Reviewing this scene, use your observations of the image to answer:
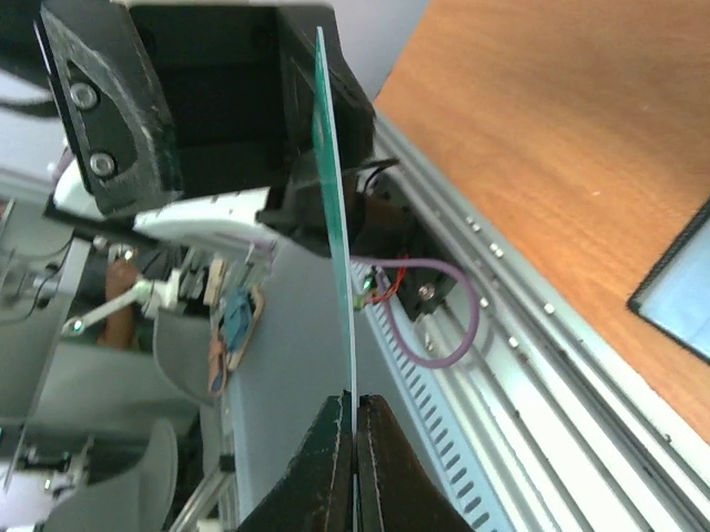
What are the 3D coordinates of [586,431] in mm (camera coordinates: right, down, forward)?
(141, 102, 260)

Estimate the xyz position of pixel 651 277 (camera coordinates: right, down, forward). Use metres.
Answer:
(0.171, 0.008, 0.247)

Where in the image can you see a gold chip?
(335, 188)

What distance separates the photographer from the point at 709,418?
0.698 feet

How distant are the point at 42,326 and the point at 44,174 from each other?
0.296 metres

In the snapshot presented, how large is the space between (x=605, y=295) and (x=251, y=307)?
588 mm

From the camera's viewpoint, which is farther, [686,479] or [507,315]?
[507,315]

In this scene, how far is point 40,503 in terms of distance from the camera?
2378 millimetres

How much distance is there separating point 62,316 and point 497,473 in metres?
0.797

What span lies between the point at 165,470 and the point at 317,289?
2.866 feet

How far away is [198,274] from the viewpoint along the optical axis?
126.4 centimetres

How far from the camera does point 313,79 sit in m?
0.147

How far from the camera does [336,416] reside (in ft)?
0.265

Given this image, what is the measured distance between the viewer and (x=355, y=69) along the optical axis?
0.649 m

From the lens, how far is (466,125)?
1.397 feet

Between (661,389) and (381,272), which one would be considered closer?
(661,389)

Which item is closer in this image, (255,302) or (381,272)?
(381,272)

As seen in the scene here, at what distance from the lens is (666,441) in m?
0.227
